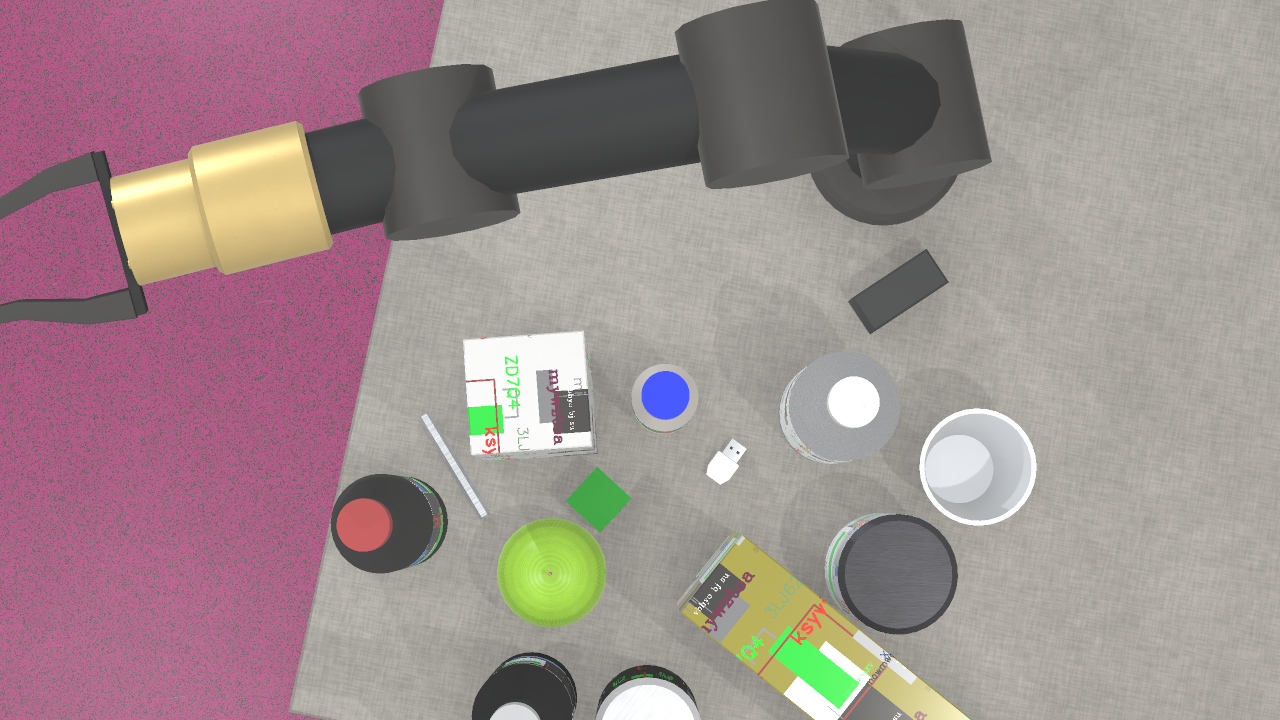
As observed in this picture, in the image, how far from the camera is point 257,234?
4.334 ft

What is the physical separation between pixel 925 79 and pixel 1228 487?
0.40 metres

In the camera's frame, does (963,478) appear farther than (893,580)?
Yes

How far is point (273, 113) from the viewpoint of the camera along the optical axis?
2.27 meters

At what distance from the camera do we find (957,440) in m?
1.59

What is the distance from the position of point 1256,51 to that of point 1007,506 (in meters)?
0.36

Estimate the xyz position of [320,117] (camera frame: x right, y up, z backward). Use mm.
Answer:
(-300, 228, -2265)

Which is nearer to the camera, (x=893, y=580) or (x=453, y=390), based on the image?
(x=893, y=580)

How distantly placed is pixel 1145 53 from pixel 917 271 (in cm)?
21.8

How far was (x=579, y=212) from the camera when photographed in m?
1.60

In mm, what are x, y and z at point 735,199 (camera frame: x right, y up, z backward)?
(64, 107, -1603)

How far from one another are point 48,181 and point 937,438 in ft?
1.93

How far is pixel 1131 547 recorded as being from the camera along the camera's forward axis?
62.59 inches

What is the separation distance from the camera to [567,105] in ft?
4.24

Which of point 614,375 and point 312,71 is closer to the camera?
point 614,375

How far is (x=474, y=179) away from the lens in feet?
4.35

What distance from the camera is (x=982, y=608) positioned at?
62.48 inches
